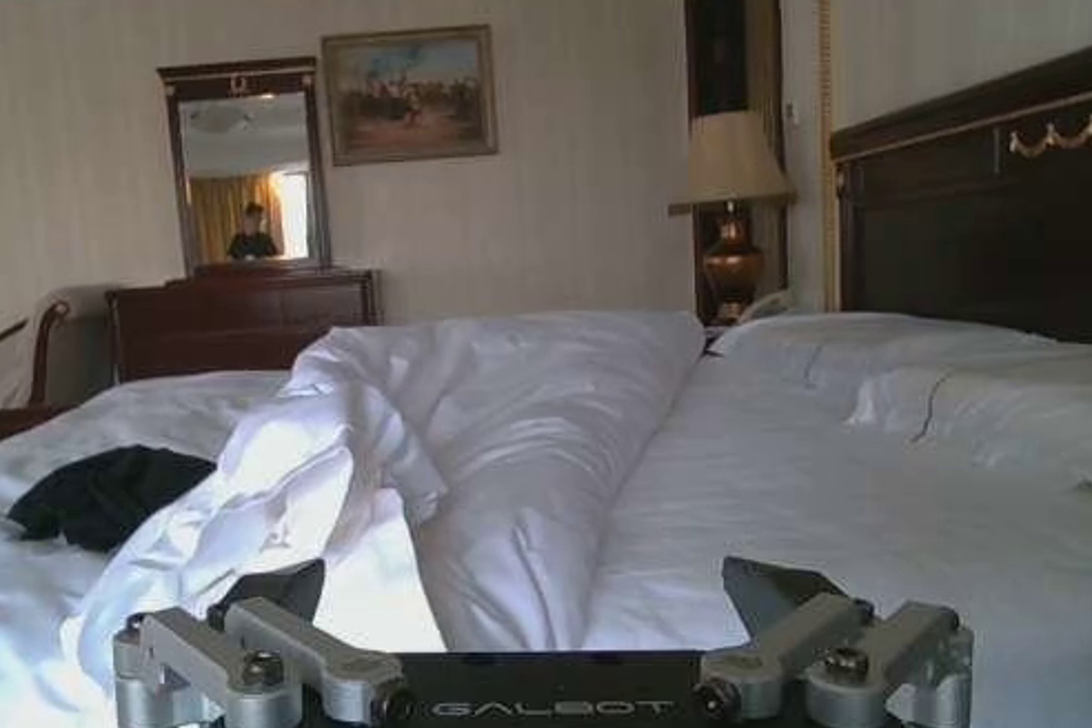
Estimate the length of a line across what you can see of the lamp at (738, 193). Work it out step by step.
True size ≈ 57.4 cm
Endpoints: (719, 115), (760, 278)
Size in pixels = √((760 − 719)² + (278 − 115)²) = 168 px
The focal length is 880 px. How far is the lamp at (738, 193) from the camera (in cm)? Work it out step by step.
Depth = focal length × true size / size in pixels = 880 × 57.4 / 168 = 300.7 cm
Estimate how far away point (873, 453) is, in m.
1.29
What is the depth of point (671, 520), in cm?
105.3
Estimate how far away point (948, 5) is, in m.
2.05
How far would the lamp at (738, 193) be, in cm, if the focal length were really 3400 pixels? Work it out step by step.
Depth = focal length × true size / size in pixels = 3400 × 57.4 / 168 = 1161.7 cm
